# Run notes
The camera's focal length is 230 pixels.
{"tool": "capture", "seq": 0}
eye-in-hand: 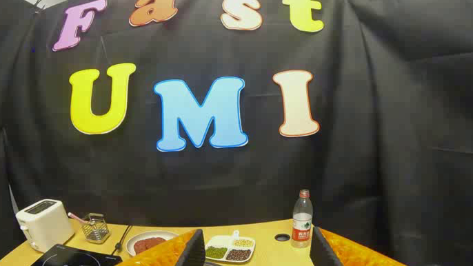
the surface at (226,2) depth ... 872 millimetres
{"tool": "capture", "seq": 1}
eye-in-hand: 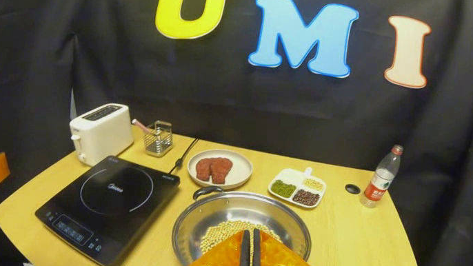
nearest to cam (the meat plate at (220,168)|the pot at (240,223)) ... the pot
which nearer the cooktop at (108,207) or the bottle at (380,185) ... the cooktop
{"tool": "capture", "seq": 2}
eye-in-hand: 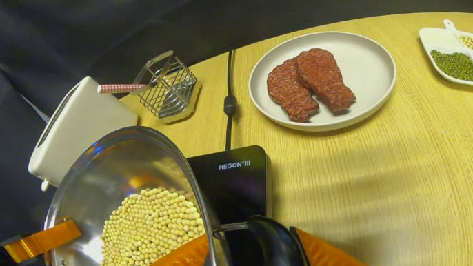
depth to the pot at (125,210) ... 228 millimetres
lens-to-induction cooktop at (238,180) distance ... 202 millimetres
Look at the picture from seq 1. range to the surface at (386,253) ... 377 millimetres
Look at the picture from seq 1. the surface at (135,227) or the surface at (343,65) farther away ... the surface at (343,65)
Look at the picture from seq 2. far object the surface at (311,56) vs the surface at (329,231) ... the surface at (311,56)
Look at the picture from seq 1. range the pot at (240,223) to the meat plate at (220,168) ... 251 millimetres
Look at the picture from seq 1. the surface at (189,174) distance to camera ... 684 millimetres
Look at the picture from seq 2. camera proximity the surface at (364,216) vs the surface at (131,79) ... the surface at (364,216)
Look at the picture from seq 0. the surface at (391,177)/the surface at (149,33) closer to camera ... the surface at (391,177)
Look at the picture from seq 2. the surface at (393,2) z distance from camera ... 310 millimetres
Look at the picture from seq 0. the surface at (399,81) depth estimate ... 672 millimetres
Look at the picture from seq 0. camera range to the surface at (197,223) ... 845 millimetres
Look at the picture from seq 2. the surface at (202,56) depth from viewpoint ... 519 millimetres
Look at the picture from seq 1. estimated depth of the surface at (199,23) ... 732 millimetres
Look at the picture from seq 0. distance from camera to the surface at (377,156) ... 792 millimetres
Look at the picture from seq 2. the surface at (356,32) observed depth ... 345 millimetres
